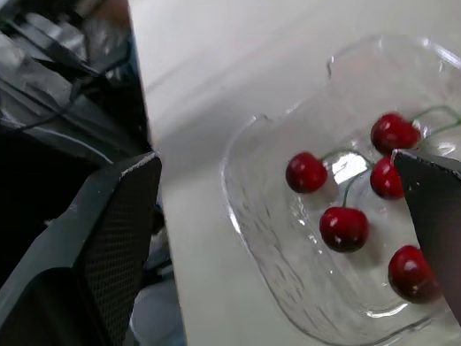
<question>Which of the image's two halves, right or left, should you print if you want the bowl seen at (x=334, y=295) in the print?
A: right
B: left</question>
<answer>A</answer>
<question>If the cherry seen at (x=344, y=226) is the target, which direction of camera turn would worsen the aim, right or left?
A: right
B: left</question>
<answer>B</answer>
